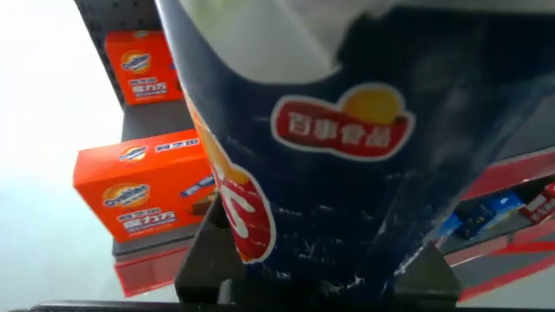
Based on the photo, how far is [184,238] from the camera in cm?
28.6
